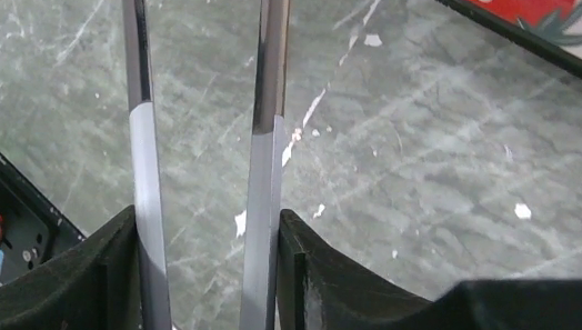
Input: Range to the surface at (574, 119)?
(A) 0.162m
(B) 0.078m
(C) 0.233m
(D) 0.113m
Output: C
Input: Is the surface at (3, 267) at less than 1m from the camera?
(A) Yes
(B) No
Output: A
